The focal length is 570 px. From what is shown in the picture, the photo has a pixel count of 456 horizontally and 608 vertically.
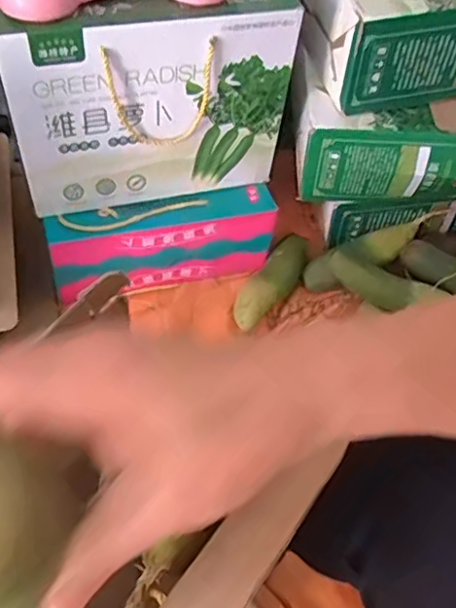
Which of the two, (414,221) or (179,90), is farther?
(414,221)

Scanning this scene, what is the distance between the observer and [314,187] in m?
0.854

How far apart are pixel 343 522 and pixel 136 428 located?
0.771ft

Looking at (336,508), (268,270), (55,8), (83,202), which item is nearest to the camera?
(336,508)

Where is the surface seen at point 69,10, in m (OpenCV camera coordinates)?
(-0.171, -0.317, 0.611)

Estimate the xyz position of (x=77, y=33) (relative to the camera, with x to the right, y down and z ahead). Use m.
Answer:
(-0.161, -0.288, 0.603)

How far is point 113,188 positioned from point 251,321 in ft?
0.907

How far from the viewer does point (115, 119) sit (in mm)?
703

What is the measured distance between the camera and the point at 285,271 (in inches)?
35.31

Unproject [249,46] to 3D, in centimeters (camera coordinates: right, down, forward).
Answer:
(2.6, -31.0, 68.5)

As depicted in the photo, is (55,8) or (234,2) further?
(234,2)

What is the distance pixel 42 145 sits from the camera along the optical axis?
0.698 meters

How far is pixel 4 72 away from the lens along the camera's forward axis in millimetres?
610

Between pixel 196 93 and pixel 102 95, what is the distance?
0.119 meters

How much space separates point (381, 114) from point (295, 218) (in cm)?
27.0

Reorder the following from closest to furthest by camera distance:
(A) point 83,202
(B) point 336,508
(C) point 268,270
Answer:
(B) point 336,508
(A) point 83,202
(C) point 268,270

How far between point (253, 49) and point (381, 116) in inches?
8.09

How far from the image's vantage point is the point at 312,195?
0.866 metres

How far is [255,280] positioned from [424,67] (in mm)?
360

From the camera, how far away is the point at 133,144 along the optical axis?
2.437ft

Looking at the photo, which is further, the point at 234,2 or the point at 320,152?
the point at 320,152

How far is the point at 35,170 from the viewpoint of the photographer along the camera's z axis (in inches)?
28.69

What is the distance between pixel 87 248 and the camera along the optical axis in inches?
31.39
